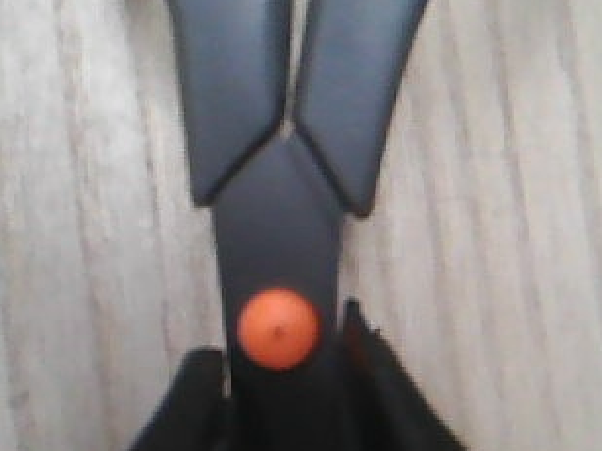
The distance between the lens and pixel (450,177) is 17 cm.
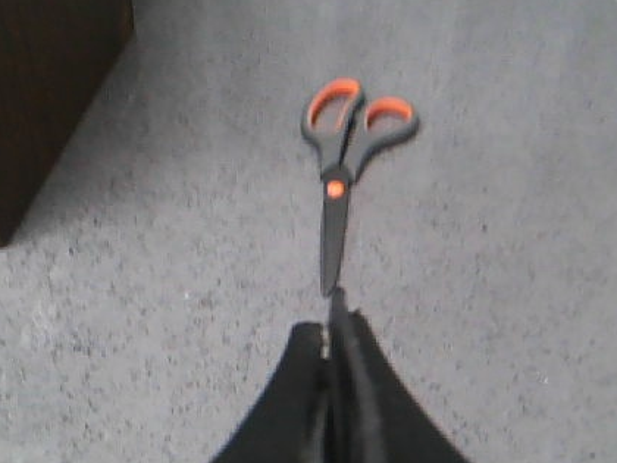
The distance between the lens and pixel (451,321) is 38 cm.
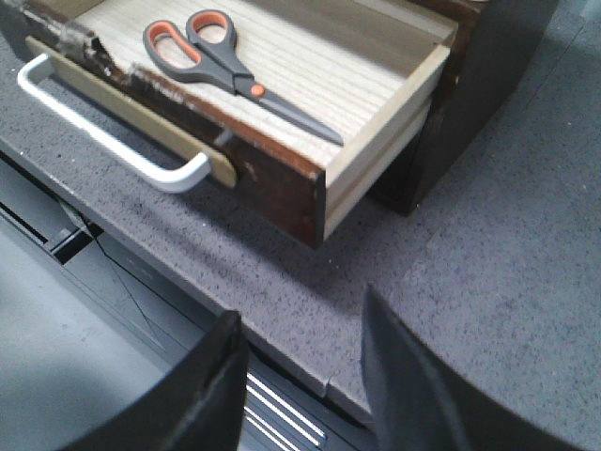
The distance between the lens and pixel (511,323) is 38 cm.
